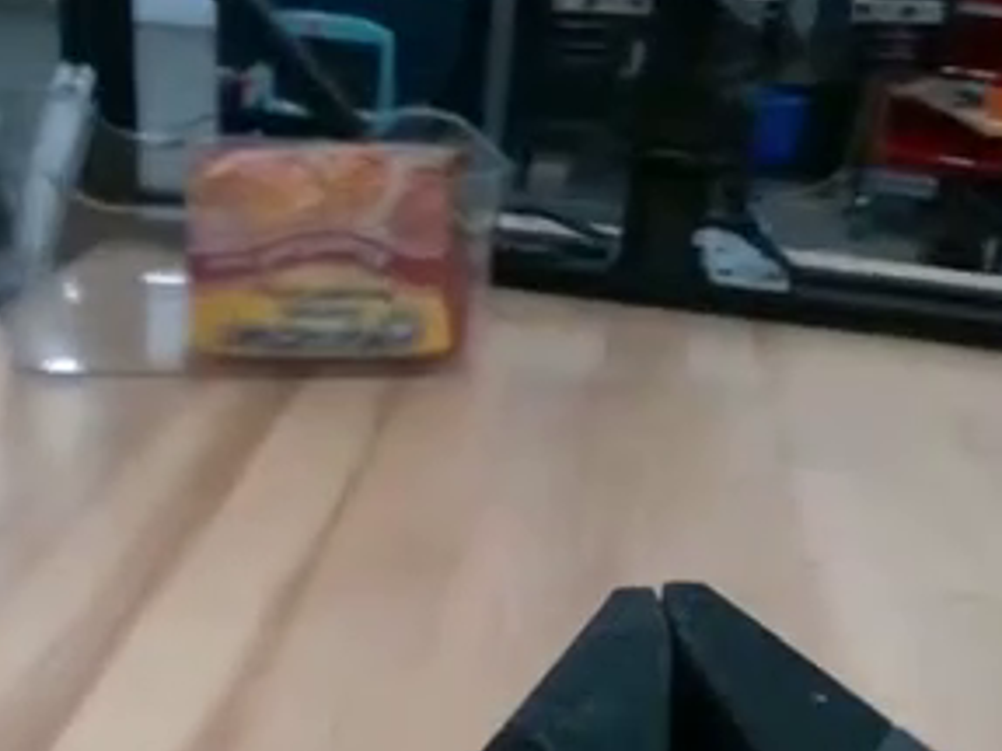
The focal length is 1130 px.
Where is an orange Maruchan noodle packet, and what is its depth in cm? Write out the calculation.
Location: (333, 260)
Endpoints: (190, 251), (469, 251)
Span in the image = 469 - 190 = 279 px
True span ~ 12.9 cm
Depth = focal length * true span / span in the image = 1130 * 12.9 / 279 = 52.2 cm
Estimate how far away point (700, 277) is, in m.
0.706
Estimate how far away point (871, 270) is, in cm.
81.9
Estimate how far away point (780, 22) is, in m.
0.481
